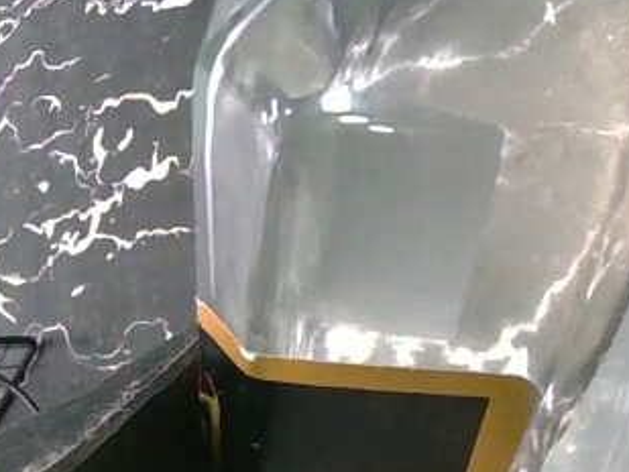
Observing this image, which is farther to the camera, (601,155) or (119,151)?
(119,151)

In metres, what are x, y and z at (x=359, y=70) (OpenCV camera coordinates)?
(0.005, -0.016, 0.086)

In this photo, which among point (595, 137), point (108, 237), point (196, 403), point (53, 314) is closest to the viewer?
point (595, 137)

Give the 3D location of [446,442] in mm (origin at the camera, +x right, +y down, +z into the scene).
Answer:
(16, 24, 102)

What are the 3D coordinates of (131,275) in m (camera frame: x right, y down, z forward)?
(-0.071, 0.016, 0.371)

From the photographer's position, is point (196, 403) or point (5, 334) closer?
point (196, 403)

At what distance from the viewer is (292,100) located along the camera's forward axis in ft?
0.29

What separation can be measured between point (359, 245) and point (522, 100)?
0.02m

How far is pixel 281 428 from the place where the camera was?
0.346 ft

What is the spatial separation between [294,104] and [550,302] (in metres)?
0.03

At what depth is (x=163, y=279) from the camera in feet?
1.16

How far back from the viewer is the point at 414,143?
8.6cm

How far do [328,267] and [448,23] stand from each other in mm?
28

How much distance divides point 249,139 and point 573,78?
33mm

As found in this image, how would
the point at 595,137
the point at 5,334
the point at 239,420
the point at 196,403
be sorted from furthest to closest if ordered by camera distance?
1. the point at 5,334
2. the point at 196,403
3. the point at 239,420
4. the point at 595,137

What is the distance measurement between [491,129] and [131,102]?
31.4cm

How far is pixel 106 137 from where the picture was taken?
0.39m

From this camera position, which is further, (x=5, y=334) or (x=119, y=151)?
(x=5, y=334)

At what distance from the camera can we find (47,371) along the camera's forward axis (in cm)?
41.3

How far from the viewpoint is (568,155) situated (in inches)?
3.32

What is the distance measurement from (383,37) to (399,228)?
0.02m

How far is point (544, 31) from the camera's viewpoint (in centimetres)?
8.2

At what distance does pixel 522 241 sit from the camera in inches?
3.48
